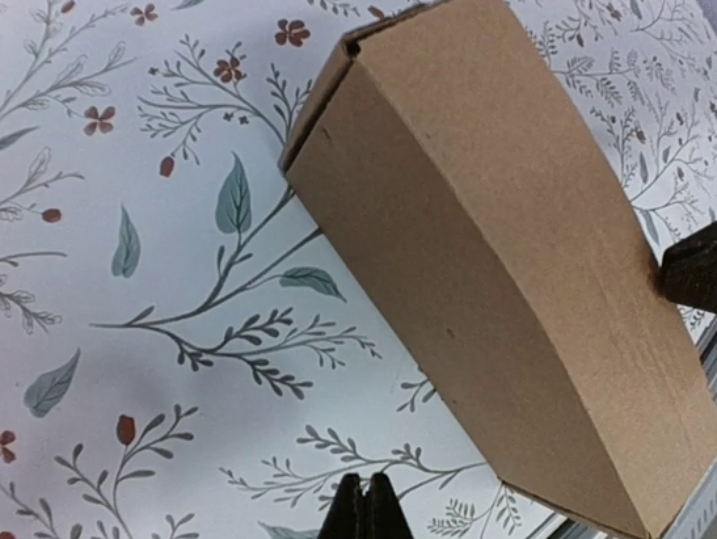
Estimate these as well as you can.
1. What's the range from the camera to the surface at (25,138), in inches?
5.5
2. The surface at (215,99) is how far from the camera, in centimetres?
16.8
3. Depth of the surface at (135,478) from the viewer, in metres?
0.141
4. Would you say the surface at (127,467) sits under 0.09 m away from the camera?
Nope
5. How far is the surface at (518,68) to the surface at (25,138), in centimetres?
17.8
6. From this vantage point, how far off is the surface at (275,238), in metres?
0.171
